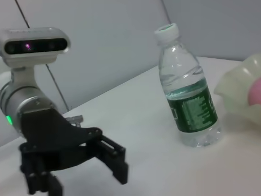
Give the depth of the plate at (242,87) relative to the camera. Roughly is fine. about 513 millimeters
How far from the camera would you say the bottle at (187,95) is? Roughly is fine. about 440 millimeters
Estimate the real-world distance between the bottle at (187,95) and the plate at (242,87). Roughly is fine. about 127 millimeters
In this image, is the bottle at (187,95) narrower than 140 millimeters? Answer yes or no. yes
